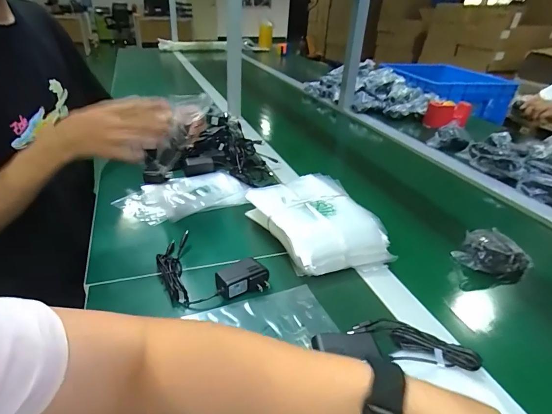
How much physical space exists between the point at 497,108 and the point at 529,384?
1502 millimetres

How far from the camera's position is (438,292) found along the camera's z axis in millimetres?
1096

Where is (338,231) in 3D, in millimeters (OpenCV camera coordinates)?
(98, 39, 576)

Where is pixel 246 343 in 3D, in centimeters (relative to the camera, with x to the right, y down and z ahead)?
(-2.4, 10.8, 28.1)

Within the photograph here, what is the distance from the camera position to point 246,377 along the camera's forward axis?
27.4cm

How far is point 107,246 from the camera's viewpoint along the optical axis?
0.568 m

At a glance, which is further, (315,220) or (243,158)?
(243,158)

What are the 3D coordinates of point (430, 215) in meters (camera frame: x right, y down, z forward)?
(0.473, 0.025, 1.150)

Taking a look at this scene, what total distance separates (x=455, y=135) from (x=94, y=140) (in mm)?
999

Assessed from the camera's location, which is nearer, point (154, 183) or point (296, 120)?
point (154, 183)

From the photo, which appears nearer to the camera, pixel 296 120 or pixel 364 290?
pixel 364 290

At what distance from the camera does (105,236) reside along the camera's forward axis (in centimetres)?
59.4

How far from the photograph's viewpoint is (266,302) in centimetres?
50.1

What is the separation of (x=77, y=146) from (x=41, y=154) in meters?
0.056

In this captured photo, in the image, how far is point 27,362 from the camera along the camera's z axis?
0.609 ft

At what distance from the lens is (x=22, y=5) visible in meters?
0.616

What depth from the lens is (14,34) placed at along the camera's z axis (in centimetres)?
54.4

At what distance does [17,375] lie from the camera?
17.9 centimetres

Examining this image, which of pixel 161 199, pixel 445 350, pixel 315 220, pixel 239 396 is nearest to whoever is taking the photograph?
pixel 239 396

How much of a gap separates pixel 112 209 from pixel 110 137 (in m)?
0.206

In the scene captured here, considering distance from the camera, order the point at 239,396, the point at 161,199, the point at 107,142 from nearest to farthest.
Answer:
1. the point at 239,396
2. the point at 107,142
3. the point at 161,199

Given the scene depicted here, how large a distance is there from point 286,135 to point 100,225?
0.887m

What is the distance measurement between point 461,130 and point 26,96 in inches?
43.68
